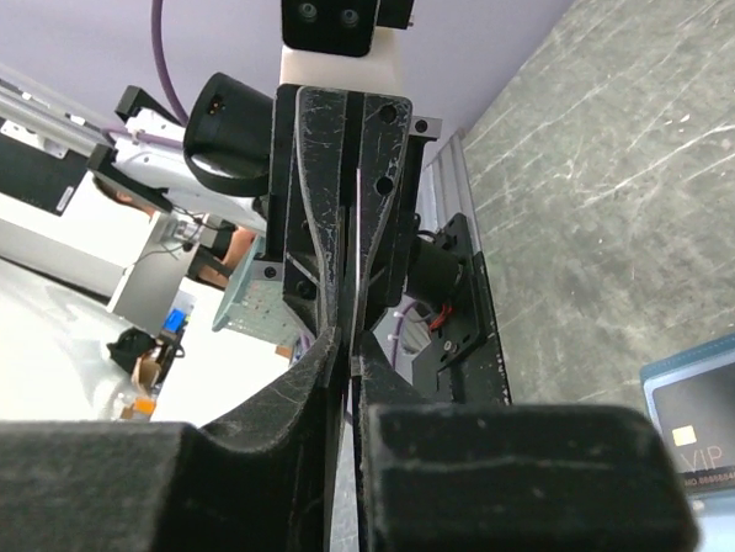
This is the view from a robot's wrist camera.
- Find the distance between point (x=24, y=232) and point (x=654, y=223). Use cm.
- 358.7cm.
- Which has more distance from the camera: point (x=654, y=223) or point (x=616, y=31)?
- Point (x=616, y=31).
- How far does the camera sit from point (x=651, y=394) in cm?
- 27.0cm.
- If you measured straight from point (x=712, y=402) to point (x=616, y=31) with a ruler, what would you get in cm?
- 38.8cm.
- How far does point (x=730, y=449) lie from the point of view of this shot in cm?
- 22.1cm.
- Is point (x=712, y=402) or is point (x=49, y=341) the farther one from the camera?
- Point (x=49, y=341).
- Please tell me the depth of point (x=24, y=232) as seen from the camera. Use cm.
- 301.9cm.
